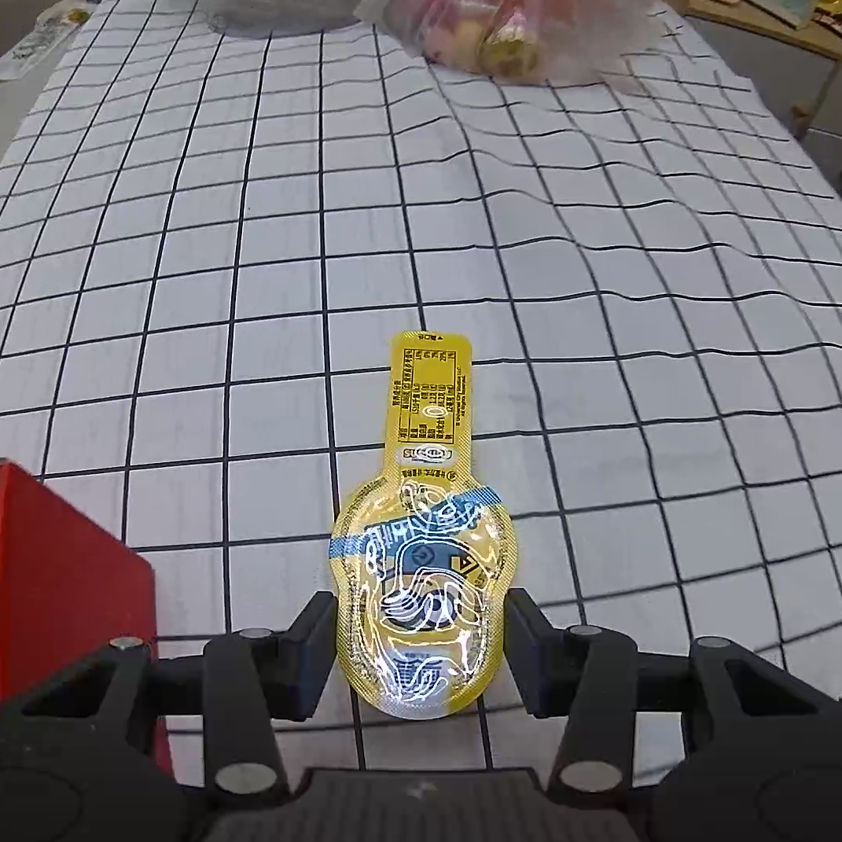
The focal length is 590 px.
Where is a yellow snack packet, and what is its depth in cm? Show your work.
Position in the image: (424, 545)
Edges: (342, 512), (516, 540)
Size in pixels = sqrt((516 - 342)^2 + (540 - 512)^2) = 176 px
True size: about 4.7 cm
Depth = focal length * true size / size in pixels = 590 * 4.7 / 176 = 15.8 cm
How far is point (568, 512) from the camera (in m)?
0.24
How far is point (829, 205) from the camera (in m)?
0.35
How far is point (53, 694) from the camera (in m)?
0.07
